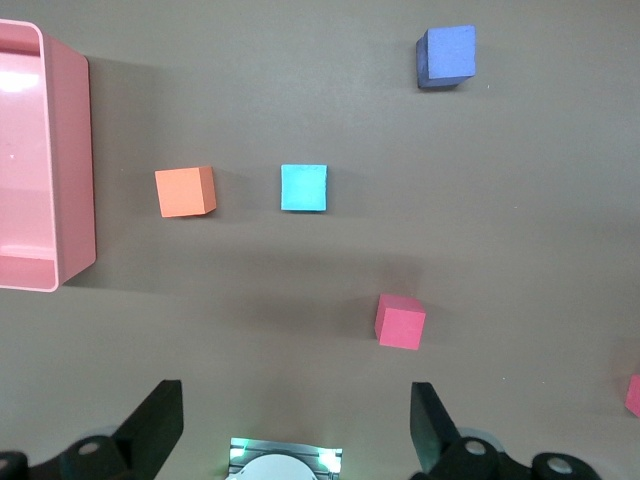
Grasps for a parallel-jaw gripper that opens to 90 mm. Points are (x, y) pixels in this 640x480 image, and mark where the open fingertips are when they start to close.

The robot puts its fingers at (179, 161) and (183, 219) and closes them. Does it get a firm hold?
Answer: Yes

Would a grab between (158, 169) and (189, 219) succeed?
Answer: Yes

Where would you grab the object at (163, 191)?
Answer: [[184, 220], [186, 160]]

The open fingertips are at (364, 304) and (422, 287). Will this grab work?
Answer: No

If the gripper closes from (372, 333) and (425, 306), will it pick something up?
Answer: Yes

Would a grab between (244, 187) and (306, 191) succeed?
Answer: No

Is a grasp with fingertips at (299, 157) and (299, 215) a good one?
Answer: Yes

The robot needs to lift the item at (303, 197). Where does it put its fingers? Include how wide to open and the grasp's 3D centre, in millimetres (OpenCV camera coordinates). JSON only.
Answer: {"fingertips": [[276, 186], [333, 186]], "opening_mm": 80, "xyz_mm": [-25, -81, 547]}

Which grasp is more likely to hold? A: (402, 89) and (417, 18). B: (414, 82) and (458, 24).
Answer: B

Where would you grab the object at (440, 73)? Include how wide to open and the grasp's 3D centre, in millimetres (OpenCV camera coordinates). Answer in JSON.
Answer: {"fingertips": [[442, 93], [453, 22]], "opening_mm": 88, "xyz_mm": [164, -244, 507]}

